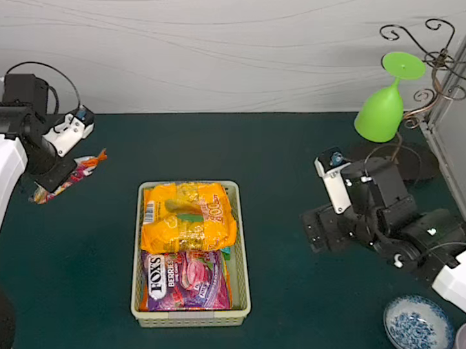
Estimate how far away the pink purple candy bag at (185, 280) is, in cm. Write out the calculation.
Opposite edges: (185, 249), (185, 311)
True span ≈ 11.8 cm
Apparent span = 311 − 249 = 62 px
Focal length ≈ 470 px
Depth = focal length × true span / apparent span = 470 × 11.8 / 62 = 89.5 cm
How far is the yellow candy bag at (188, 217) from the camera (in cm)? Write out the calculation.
Opposite edges: (141, 217), (235, 217)
True span ≈ 18.6 cm
Apparent span = 235 − 141 = 94 px
Depth = focal length × true span / apparent span = 470 × 18.6 / 94 = 93.0 cm
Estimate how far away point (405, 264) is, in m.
0.538
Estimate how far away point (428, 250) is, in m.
0.518
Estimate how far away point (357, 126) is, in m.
0.985
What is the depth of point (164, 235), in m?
0.882
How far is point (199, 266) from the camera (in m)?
0.887
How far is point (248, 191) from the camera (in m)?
0.995
